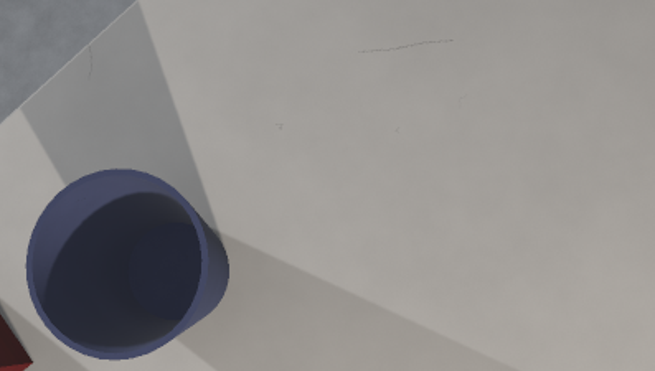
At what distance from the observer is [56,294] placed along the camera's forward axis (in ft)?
1.483

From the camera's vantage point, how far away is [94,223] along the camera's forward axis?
1.579 feet

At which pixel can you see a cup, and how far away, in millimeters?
(122,264), 530 millimeters

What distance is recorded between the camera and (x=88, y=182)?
43.8 centimetres

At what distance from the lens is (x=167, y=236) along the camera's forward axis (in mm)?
537
